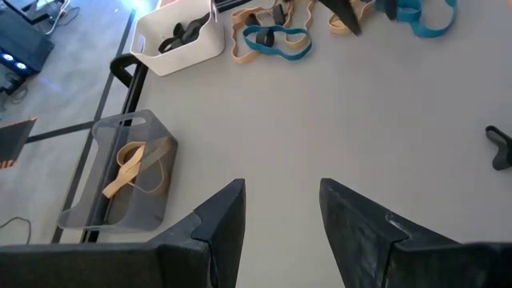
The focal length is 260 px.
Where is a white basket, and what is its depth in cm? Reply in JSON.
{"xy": [161, 18], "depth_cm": 61.4}
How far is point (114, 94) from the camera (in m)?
2.126
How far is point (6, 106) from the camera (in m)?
2.669
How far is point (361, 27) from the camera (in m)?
0.470
